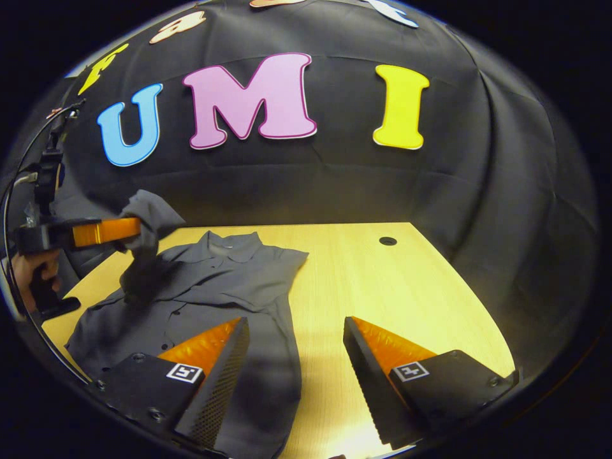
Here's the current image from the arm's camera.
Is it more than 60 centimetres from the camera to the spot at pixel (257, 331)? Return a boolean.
false

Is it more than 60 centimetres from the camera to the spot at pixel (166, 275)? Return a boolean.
false

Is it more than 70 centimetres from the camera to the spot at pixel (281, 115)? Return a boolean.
false

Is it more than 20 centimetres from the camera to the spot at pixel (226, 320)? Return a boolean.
true

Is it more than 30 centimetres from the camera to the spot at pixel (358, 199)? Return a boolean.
true

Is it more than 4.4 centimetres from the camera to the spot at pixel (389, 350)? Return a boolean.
true

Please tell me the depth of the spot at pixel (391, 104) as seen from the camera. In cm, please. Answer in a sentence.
Seen from the camera, the spot at pixel (391, 104) lies at a depth of 41.5 centimetres.

